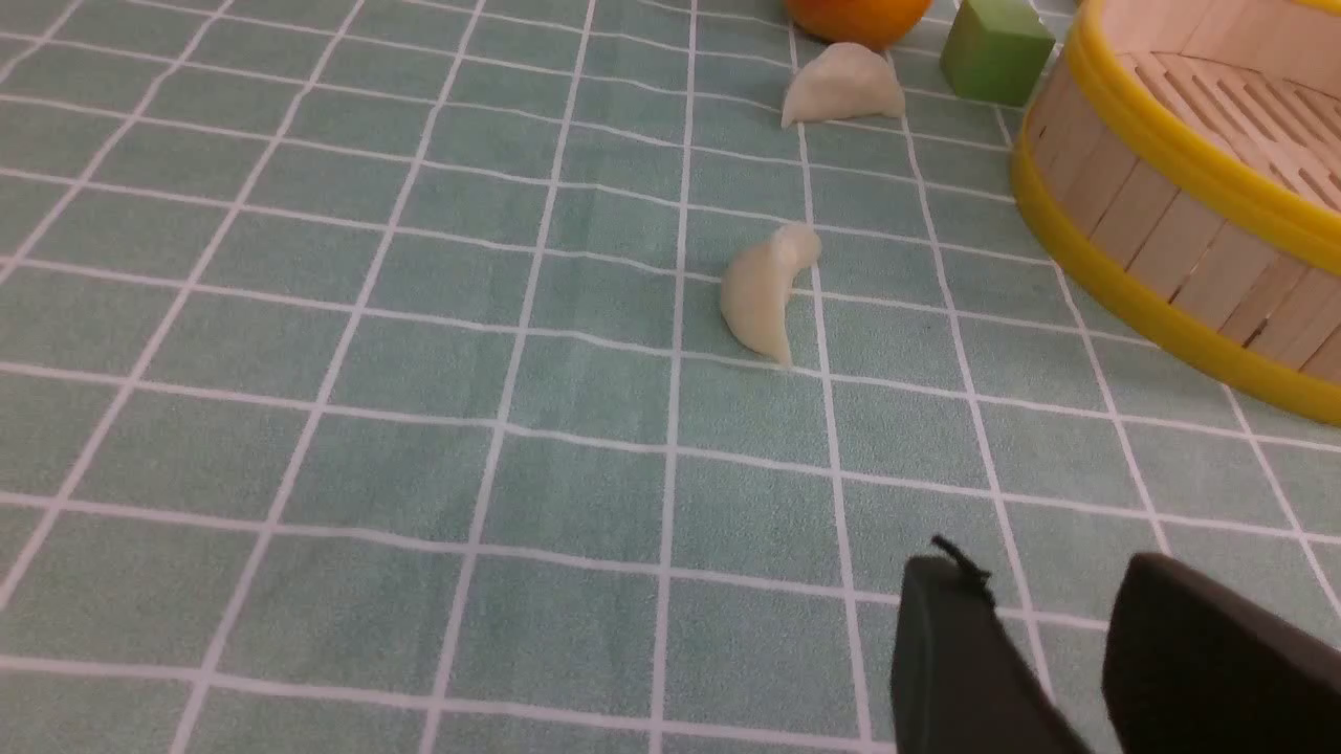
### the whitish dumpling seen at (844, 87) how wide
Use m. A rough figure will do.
It measures about 0.03 metres.

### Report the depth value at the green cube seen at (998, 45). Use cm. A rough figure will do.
43 centimetres from the camera.

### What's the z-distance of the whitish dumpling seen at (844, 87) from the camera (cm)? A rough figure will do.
Roughly 41 centimetres.

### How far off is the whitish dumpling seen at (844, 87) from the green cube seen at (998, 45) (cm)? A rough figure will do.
My estimate is 8 centimetres.

